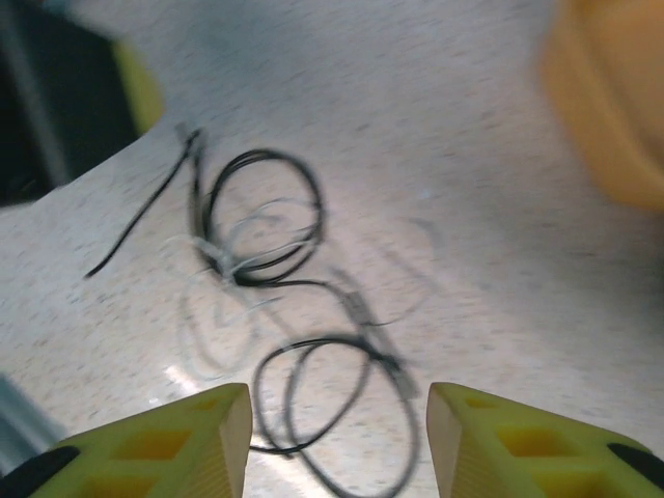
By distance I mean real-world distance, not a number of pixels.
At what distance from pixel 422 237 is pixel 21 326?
29.4 cm

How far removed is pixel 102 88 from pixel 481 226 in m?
0.222

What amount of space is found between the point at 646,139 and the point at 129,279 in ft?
1.182

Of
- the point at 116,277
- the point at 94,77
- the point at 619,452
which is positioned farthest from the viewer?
the point at 116,277

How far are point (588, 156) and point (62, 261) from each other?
363 mm

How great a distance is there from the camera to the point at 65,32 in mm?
132

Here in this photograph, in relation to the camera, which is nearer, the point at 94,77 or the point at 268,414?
the point at 94,77

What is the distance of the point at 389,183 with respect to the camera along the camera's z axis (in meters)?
0.277

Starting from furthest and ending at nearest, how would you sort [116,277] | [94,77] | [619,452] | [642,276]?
[116,277] → [642,276] → [94,77] → [619,452]

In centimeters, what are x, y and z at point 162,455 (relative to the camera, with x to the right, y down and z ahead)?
(-3.1, 3.7, 7.3)

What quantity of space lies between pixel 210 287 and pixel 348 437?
0.443 feet

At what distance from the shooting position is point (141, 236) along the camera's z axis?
292 millimetres

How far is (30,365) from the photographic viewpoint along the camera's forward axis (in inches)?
11.32

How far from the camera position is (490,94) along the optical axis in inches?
10.91

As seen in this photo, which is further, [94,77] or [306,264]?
[306,264]

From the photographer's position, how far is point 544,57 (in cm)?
25.1

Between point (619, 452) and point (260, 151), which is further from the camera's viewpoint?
point (260, 151)

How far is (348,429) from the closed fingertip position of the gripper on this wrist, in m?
0.183

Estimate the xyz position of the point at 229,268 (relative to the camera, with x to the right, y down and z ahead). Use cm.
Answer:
(-7.2, 1.0, 28.1)

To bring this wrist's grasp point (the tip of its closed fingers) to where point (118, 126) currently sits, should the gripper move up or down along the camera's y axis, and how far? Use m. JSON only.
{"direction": "up", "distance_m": 0.081}

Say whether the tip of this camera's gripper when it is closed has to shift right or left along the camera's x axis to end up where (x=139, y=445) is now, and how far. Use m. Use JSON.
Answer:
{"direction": "left", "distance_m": 0.036}

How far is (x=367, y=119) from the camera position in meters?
0.284

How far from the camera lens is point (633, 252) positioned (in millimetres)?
254

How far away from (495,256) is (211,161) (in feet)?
0.681

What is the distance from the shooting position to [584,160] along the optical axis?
0.256 m

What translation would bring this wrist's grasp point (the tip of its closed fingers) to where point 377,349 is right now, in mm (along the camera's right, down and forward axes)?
(27, 28, 171)

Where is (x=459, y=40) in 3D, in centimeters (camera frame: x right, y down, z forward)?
(8.9, -15.0, 28.4)
